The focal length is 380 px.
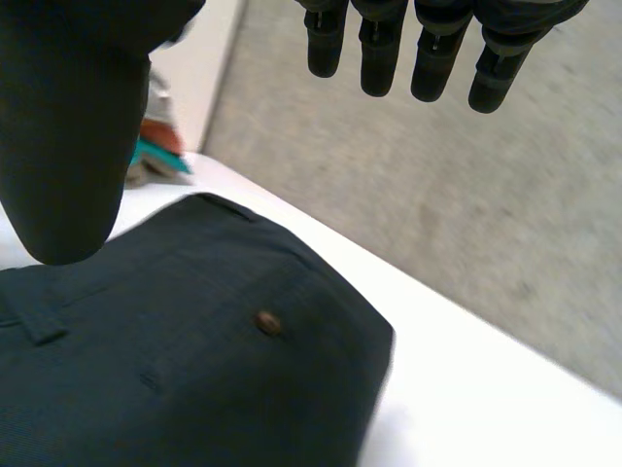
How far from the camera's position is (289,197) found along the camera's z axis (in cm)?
83.3

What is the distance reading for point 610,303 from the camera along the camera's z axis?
51.5 centimetres

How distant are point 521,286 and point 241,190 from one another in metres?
0.53

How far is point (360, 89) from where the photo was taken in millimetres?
718

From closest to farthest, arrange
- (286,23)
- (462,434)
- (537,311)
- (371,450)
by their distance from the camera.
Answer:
(371,450)
(462,434)
(537,311)
(286,23)

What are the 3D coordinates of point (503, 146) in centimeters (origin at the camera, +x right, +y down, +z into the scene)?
(30.0, -12.8, 58.2)

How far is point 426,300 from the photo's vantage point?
0.60 metres

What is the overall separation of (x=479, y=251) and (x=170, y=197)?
19.51 inches

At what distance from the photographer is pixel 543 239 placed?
0.56 metres

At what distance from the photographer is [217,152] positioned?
0.96 metres

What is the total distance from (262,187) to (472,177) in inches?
17.76

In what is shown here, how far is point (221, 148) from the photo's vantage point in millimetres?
950

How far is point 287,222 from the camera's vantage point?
70.3cm

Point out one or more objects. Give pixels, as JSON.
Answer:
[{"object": "garment", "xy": [194, 341]}]

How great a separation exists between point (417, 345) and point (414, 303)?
0.13m

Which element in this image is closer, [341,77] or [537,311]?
[537,311]

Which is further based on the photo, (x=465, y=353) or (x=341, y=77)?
(x=341, y=77)

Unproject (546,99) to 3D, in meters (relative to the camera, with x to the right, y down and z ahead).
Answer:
(0.344, -0.188, 0.546)
